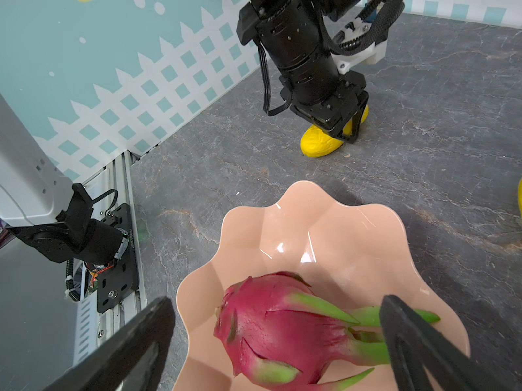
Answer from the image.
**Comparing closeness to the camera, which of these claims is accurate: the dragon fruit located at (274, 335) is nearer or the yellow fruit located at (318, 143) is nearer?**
the dragon fruit is nearer

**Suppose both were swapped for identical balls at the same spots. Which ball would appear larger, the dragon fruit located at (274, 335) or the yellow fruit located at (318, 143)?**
the dragon fruit

